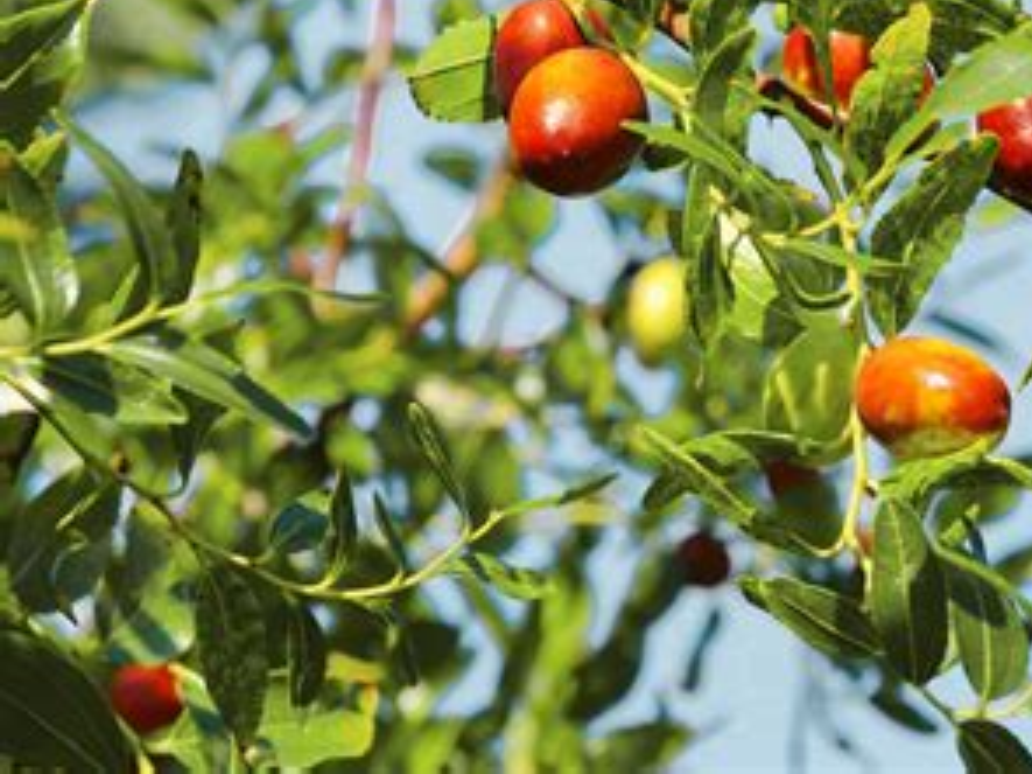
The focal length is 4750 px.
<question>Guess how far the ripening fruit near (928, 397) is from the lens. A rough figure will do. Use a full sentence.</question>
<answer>The camera is separated from the ripening fruit near (928, 397) by 80 cm.</answer>
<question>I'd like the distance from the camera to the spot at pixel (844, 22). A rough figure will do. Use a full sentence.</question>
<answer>The scene depth at the spot at pixel (844, 22) is 83 cm.</answer>
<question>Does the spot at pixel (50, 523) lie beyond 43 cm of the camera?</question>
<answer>Yes</answer>
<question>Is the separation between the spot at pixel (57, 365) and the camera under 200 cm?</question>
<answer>Yes</answer>
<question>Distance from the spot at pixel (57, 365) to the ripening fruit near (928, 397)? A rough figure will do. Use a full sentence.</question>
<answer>distance from the ripening fruit near (928, 397) to the spot at pixel (57, 365) is roughly 15 cm</answer>
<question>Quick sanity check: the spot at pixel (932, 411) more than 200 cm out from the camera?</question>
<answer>No</answer>
